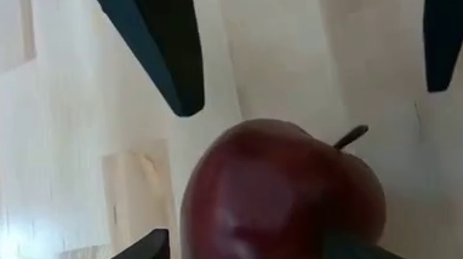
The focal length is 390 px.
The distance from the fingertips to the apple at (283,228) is 0.011 metres.
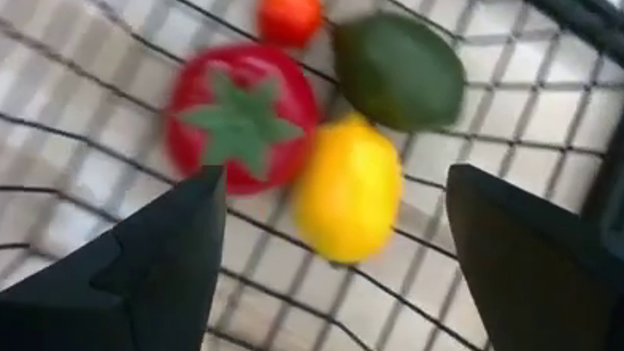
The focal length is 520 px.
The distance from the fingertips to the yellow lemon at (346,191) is 0.120 metres.
